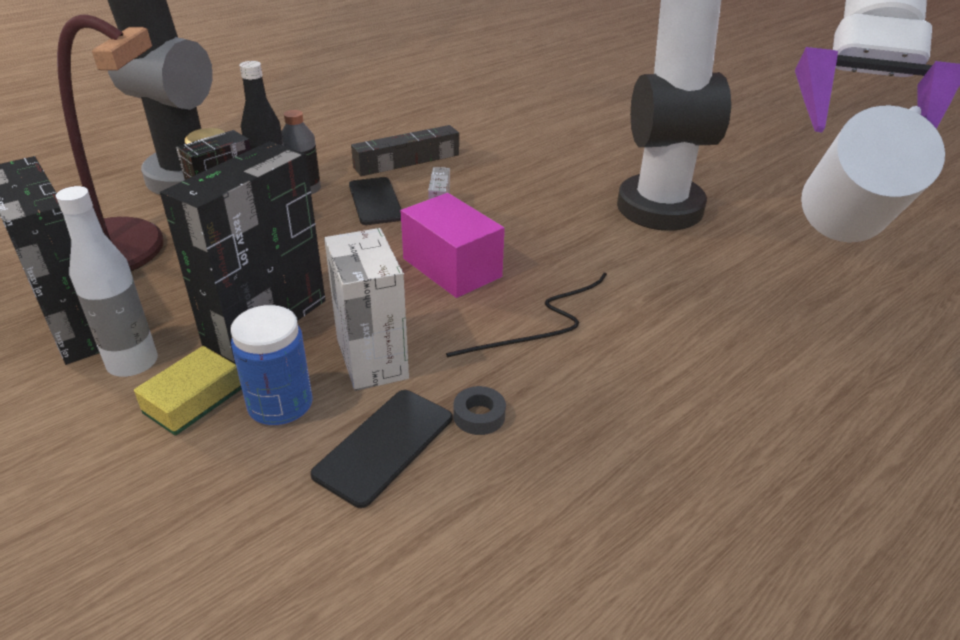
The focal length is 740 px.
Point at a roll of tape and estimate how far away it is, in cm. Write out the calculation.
Position in the image: (479, 420)
Endpoints: (453, 410), (505, 410)
Span in the image = 505 - 453 = 52 px
Actual span: about 5.8 cm
Depth = focal length * actual span / span in the image = 740 * 5.8 / 52 = 82.5 cm
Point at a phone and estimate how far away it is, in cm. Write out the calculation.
Position in the image: (375, 201)
Endpoints: (354, 203), (396, 198)
Span in the image = sqrt((396 - 354)^2 + (203 - 198)^2) = 42 px
Actual span: about 6.9 cm
Depth = focal length * actual span / span in the image = 740 * 6.9 / 42 = 121.6 cm
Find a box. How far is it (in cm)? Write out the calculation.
Position in the image: (368, 307)
Endpoints: (360, 231), (380, 384)
Span in the image = sqrt((380 - 360)^2 + (384 - 231)^2) = 154 px
Actual span: about 18.2 cm
Depth = focal length * actual span / span in the image = 740 * 18.2 / 154 = 87.5 cm
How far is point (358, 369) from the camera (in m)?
0.86
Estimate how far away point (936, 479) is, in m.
0.79
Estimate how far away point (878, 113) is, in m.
0.63
